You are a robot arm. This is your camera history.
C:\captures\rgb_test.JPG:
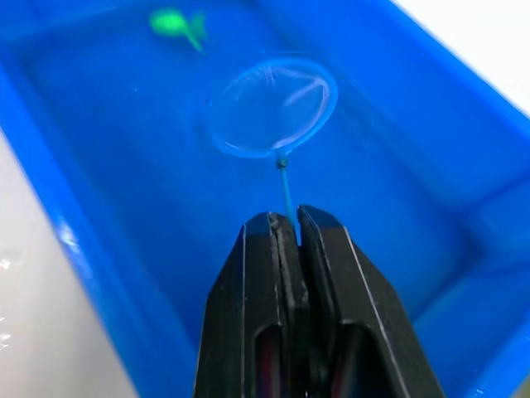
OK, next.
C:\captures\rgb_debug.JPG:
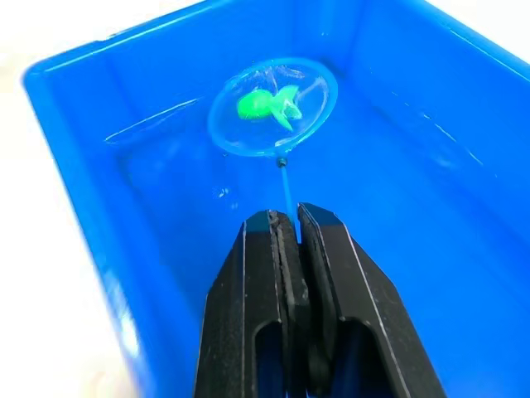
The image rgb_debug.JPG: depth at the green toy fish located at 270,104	177 mm
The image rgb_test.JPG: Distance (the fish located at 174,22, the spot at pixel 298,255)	192 mm
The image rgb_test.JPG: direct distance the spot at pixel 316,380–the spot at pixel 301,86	159 mm
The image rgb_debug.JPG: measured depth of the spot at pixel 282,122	169 mm
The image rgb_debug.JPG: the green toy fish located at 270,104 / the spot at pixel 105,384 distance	170 mm
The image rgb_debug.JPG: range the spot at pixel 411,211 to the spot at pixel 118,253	160 mm
